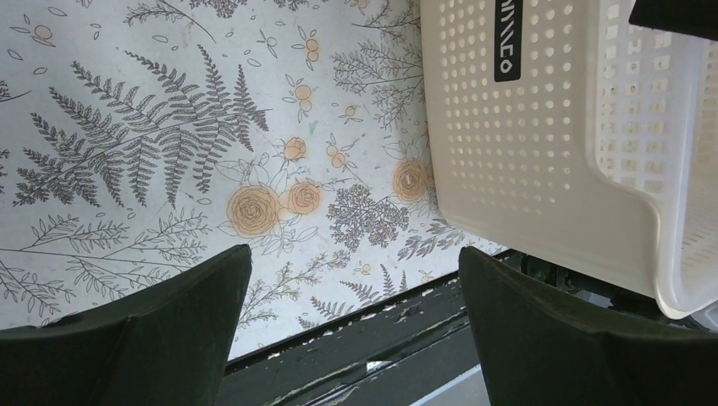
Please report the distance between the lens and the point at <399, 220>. Roughly 13.6 inches.
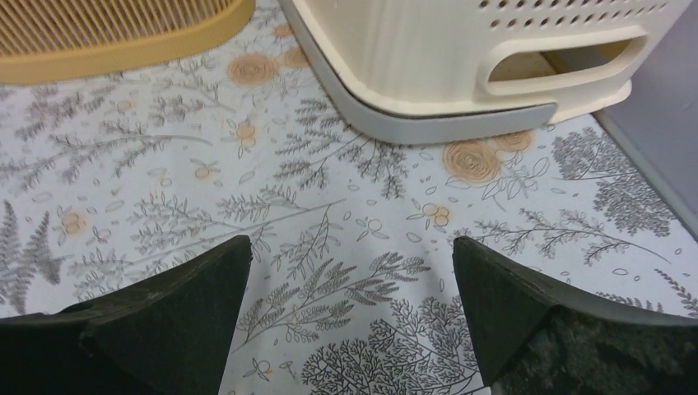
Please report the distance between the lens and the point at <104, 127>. Roughly 9.7 inches.
